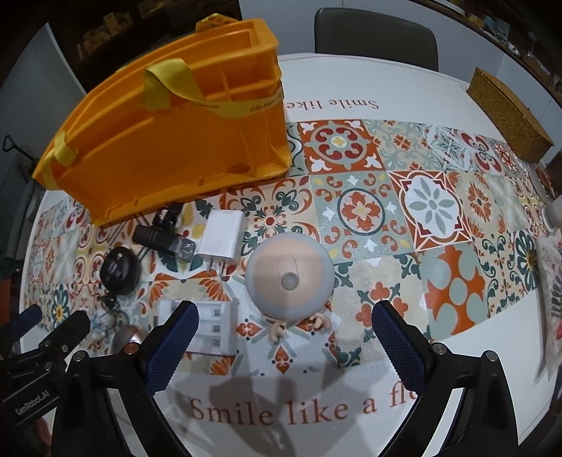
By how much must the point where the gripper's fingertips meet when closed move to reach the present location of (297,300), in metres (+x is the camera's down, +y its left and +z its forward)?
(0.005, -0.009, 0.024)

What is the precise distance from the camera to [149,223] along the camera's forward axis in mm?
229

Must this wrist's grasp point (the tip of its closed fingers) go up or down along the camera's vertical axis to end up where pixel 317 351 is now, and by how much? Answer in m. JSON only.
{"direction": "down", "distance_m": 0.055}

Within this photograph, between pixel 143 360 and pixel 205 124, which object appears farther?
pixel 205 124

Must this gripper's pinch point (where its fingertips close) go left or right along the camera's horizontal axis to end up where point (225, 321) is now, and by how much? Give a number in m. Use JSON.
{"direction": "left", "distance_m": 0.049}

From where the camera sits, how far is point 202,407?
0.491 feet

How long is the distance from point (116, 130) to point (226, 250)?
0.15 meters

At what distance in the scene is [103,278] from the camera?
18.1cm

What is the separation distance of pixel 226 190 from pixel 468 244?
0.945 feet

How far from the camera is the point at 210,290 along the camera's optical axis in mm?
193

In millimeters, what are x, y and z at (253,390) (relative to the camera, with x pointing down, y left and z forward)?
(129, 27, 156)

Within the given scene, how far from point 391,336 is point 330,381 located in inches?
3.94

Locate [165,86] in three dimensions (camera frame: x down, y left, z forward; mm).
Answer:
(-96, 73, 93)

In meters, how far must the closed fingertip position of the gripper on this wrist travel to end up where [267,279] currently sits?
0.03

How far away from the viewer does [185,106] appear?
0.12 metres

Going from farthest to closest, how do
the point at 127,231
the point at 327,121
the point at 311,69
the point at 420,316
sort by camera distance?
1. the point at 311,69
2. the point at 327,121
3. the point at 127,231
4. the point at 420,316

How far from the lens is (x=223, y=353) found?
0.16m

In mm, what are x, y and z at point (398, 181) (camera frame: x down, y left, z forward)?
(-70, -132, 219)

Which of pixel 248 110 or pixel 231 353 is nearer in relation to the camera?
pixel 248 110

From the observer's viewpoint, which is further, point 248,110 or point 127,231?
point 127,231

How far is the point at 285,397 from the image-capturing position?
0.15m

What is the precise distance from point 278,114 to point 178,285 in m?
0.19

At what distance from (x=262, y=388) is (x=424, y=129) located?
0.40 metres

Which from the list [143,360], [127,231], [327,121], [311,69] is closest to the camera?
[143,360]

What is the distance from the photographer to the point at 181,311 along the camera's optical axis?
0.313 feet

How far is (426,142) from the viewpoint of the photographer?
242 millimetres

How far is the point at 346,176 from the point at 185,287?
20.6cm
